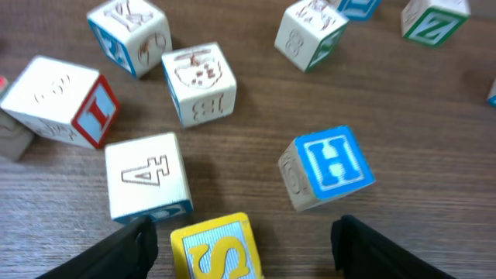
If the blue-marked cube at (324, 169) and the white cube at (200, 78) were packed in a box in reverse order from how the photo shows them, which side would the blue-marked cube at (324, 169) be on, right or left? left
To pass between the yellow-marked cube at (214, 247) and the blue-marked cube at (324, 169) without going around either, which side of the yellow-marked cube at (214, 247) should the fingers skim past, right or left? right
